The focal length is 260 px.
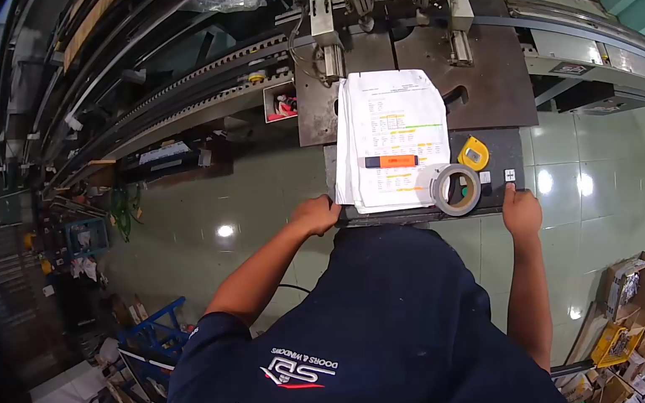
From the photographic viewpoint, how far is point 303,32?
0.597 metres

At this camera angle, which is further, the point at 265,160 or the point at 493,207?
the point at 265,160

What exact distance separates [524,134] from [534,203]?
1146mm

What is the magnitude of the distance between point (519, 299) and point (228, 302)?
519 millimetres

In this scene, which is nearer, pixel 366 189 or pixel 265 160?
pixel 366 189

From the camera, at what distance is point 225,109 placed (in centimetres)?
76.7

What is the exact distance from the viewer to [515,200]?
0.426m

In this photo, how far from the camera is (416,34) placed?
0.503 meters

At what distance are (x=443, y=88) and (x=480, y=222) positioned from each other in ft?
3.631

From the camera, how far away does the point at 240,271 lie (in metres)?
0.432

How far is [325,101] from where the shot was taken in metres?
0.587

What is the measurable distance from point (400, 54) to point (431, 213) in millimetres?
391

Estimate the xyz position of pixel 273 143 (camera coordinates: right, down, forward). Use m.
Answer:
(-0.317, -0.368, 1.613)

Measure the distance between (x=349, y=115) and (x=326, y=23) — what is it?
22.0cm

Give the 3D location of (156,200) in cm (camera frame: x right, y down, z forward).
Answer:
(-163.3, -0.2, 215.7)

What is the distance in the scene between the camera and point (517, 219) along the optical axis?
405 millimetres

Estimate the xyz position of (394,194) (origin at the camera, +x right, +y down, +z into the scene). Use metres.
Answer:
(0.155, -0.014, 0.546)

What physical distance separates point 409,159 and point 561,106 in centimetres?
109.7

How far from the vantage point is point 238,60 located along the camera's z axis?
2.174ft

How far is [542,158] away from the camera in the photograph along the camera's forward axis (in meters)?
1.151
